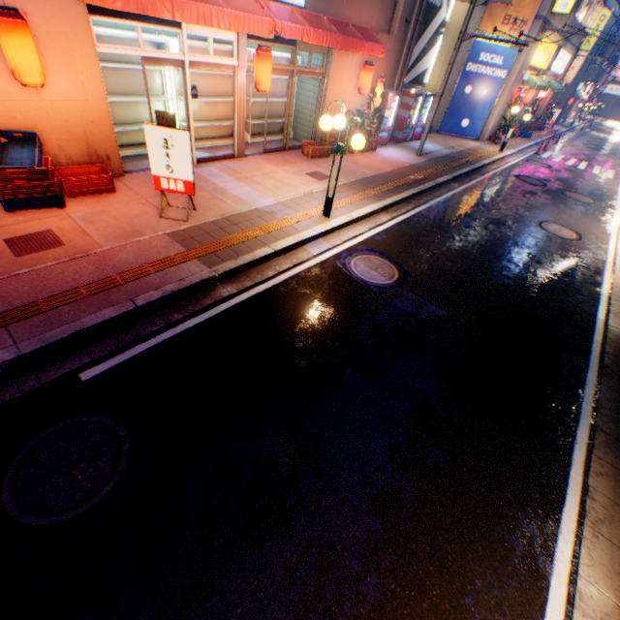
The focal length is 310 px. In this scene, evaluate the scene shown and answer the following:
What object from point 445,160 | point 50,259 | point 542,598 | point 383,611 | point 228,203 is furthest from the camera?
point 445,160

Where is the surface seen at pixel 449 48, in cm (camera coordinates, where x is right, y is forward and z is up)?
(751, 1662, 1400)

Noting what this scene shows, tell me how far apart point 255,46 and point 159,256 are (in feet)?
30.3

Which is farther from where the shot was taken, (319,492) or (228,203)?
(228,203)

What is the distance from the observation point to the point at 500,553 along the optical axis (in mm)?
3127

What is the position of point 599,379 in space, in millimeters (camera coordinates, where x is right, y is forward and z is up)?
(4915, 5270, -1177)

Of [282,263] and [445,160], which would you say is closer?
[282,263]

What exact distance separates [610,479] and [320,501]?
3.76 meters

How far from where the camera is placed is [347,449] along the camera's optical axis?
3678 millimetres

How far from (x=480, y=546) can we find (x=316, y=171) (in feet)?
33.1

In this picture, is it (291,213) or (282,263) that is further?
(291,213)

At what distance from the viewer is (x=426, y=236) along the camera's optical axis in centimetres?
839

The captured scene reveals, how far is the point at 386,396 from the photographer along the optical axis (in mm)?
4320

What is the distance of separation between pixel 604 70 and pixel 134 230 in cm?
7113

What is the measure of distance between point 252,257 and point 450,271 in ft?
14.9

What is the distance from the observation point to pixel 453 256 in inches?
307

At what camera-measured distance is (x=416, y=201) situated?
33.7 feet

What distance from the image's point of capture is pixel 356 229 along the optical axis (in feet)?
26.3

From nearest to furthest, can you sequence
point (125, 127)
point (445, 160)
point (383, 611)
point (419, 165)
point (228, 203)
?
1. point (383, 611)
2. point (228, 203)
3. point (125, 127)
4. point (419, 165)
5. point (445, 160)

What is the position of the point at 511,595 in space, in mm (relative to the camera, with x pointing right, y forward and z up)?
(1883, 2891, -2660)

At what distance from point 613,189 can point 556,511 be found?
20465mm

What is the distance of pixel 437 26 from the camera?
13.6 metres

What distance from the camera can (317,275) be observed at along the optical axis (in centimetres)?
623
